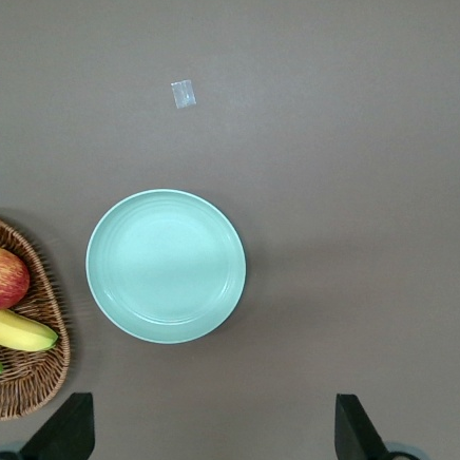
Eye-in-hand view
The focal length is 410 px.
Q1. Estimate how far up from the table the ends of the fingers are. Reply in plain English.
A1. The drop is 14.6 in.

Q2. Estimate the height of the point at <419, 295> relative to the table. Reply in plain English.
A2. It's 0.0 in up.

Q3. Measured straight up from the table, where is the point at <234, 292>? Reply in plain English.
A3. It's 0.7 in up.

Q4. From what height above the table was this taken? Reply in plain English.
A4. It's 20.5 in up.

